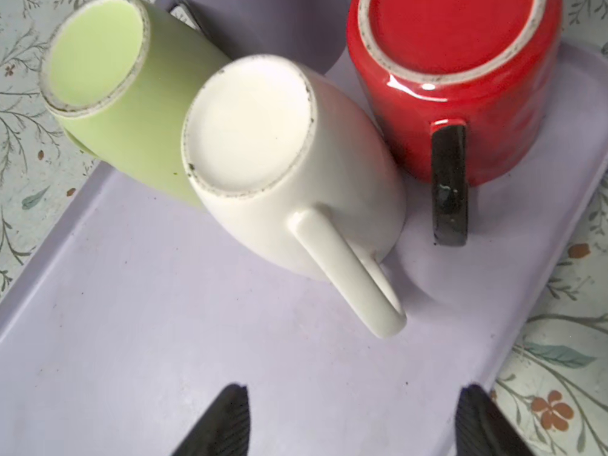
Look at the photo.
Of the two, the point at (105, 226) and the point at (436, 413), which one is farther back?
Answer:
the point at (105, 226)
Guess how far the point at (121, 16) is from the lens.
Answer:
17.8 centimetres
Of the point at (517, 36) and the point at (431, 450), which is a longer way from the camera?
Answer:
the point at (431, 450)
